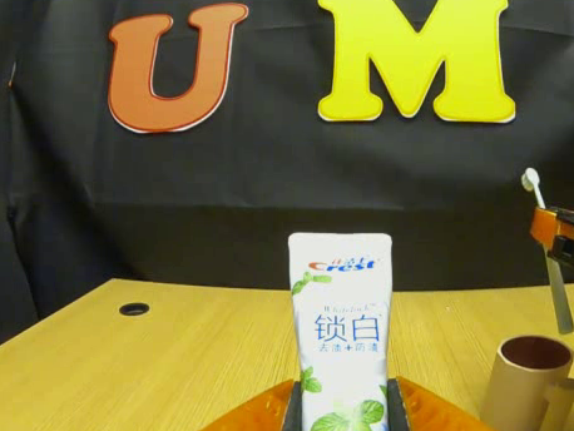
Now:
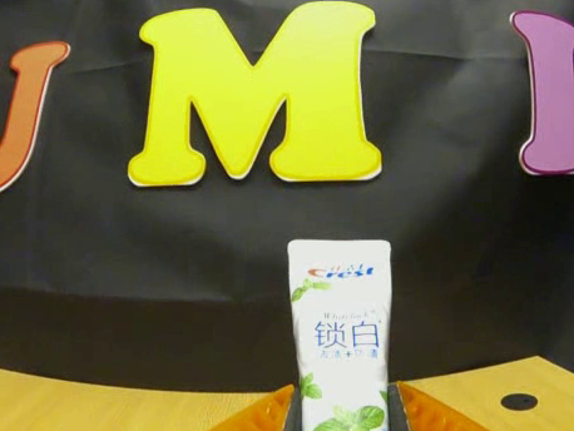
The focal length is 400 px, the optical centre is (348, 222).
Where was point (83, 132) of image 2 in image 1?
[273, 77]
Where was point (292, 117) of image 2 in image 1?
[450, 73]
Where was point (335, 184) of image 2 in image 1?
[481, 125]
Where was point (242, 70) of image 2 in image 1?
[409, 35]
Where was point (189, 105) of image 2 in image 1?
[368, 60]
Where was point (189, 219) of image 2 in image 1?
[369, 147]
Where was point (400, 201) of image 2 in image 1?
[526, 141]
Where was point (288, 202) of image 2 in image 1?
[445, 137]
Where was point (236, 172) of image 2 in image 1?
[407, 112]
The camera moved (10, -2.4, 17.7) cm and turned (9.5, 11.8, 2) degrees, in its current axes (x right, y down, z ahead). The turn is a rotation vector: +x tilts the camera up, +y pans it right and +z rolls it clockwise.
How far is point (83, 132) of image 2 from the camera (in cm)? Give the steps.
In image 1: (273, 77)
Lens distortion: too large to triangulate
Depth by eye ≈ 44.3 cm
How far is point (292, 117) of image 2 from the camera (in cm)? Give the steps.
In image 1: (450, 73)
Lens distortion: too large to triangulate
Depth by eye ≈ 49.7 cm
